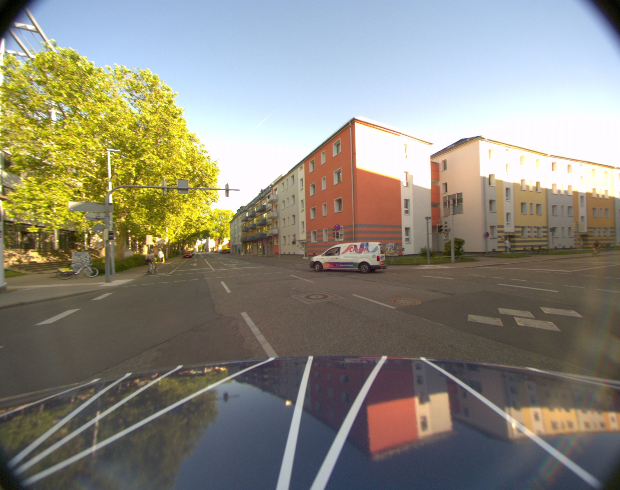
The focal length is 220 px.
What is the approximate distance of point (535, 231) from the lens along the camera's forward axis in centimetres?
2604

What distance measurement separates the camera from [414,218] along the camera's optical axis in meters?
21.7

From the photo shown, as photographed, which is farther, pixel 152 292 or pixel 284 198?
pixel 284 198

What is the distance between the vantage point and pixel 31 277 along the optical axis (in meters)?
14.7

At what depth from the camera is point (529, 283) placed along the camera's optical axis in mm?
8818

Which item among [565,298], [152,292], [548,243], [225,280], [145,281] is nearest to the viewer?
[565,298]

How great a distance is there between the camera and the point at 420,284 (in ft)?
29.9

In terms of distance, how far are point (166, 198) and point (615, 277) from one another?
35625mm

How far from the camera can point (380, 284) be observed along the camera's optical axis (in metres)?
9.33

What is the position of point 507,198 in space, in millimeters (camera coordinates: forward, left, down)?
(24326, -21964, -5464)

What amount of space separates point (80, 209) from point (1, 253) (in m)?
3.52

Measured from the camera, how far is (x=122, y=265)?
1711 centimetres

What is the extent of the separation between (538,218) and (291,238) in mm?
30702

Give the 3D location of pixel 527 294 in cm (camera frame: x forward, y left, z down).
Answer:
(691, -688, 150)

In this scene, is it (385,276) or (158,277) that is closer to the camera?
(385,276)

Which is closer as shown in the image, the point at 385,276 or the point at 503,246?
the point at 385,276

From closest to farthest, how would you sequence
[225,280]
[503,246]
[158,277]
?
[225,280] → [158,277] → [503,246]

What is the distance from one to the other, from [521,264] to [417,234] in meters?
8.03

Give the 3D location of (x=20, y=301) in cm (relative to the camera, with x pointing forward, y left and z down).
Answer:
(788, 1052, 196)

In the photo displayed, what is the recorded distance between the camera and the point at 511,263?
17507 mm

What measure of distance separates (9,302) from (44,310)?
9.01 feet

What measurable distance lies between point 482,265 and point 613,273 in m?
5.91

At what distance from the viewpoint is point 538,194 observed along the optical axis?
1034 inches
